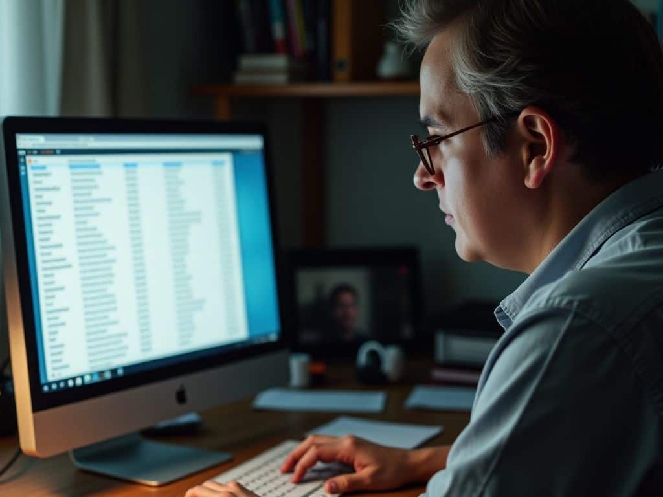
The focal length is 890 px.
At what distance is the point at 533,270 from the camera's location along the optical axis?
1.04 metres

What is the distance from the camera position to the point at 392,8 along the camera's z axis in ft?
7.19

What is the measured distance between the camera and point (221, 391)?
1.41 meters

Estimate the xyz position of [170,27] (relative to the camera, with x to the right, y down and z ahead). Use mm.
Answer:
(-370, -509, 2051)

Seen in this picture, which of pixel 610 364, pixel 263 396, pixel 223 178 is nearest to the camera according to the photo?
pixel 610 364

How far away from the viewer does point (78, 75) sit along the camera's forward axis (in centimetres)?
174

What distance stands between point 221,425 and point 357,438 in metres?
0.35

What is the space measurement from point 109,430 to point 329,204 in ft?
4.06

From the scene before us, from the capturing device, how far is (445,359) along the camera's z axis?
6.13ft

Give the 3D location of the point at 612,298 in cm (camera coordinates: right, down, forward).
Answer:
(25, 4, 77)

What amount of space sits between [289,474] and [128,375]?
267 mm

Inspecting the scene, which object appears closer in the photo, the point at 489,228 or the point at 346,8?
the point at 489,228

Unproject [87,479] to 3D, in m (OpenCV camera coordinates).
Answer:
(-0.34, 0.33, 1.26)

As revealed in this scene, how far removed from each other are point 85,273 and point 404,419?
2.10ft

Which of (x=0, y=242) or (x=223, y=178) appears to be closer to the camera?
(x=0, y=242)

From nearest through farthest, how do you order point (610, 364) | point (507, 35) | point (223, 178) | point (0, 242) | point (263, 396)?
point (610, 364), point (507, 35), point (0, 242), point (223, 178), point (263, 396)

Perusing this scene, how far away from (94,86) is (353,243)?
84 cm

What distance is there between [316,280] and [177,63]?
60 centimetres

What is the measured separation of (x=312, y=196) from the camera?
7.64 feet

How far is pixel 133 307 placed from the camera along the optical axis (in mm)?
1292

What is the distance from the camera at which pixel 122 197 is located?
1.29 meters

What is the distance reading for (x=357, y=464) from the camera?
123cm

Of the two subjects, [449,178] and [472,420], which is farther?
[449,178]
